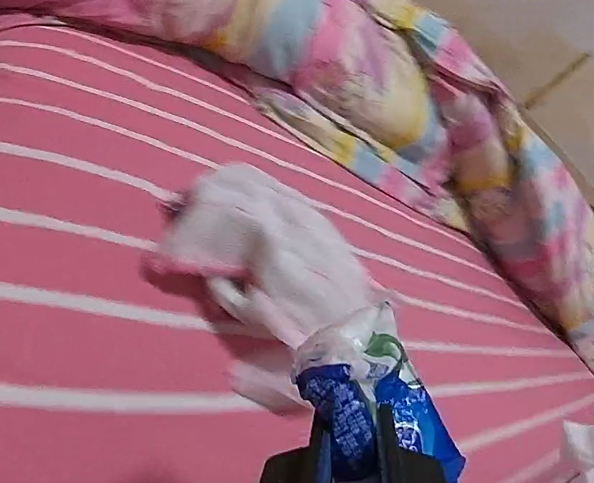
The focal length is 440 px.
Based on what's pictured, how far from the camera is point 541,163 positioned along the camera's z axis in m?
0.787

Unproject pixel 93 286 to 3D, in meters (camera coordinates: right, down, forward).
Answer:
(-0.136, 0.026, 0.271)

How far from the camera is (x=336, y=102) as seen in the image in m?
0.674

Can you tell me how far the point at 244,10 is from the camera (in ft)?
1.876

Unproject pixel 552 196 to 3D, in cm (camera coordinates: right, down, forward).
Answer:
(52.1, -11.0, 80.2)

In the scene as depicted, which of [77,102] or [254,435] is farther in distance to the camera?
[77,102]

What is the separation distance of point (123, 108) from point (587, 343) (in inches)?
44.46

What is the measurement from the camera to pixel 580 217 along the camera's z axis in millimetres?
969

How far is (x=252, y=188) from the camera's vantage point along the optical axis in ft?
1.241

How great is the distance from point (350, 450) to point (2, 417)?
0.189 meters

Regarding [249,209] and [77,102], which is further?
[77,102]

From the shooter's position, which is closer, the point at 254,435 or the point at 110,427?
the point at 110,427

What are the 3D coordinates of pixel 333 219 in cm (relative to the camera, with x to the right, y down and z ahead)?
(4.6, -2.8, 55.7)

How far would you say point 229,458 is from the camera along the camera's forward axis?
0.247 m

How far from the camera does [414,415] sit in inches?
4.65

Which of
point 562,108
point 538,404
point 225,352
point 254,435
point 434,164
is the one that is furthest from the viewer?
point 562,108

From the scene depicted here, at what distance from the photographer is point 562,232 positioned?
82.1cm

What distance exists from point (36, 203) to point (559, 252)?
3.044ft

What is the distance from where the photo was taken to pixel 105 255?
0.294m

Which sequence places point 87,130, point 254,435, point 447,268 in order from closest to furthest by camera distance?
point 254,435, point 87,130, point 447,268

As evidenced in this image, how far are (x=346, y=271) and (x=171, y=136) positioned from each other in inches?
9.46

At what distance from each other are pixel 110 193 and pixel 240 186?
11.1 cm

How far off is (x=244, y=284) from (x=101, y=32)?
0.434 meters
